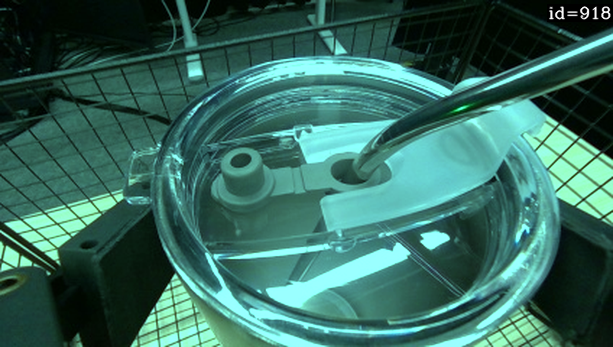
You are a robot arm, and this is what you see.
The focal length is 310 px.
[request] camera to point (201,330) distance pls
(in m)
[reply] 0.21
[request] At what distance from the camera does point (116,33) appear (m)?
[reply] 1.49
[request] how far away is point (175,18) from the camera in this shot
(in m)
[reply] 1.75
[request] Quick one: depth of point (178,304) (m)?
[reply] 0.23
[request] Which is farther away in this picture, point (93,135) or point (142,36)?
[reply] point (142,36)
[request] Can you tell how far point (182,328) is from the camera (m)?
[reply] 0.21
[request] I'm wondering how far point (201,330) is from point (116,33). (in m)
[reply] 1.72
